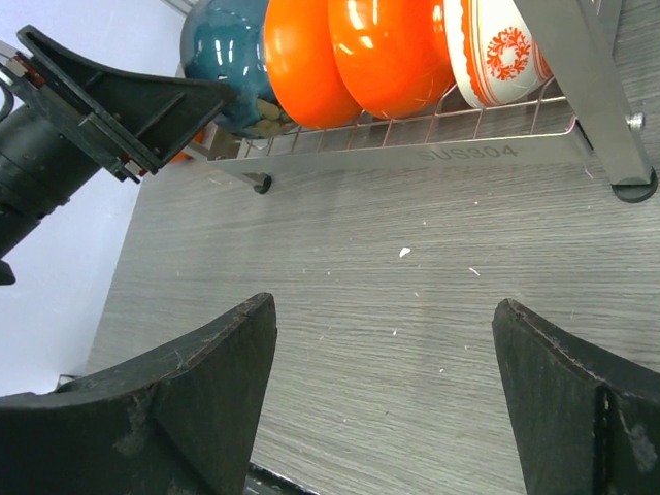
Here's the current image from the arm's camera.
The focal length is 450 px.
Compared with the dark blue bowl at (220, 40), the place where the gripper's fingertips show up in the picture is lower.
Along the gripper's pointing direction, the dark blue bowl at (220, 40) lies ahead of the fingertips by 252 mm.
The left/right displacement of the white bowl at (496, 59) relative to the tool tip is 52 mm to the right.
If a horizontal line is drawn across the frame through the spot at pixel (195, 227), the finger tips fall below it.
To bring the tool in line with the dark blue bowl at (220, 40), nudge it left.
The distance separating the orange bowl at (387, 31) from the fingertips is 175 mm.
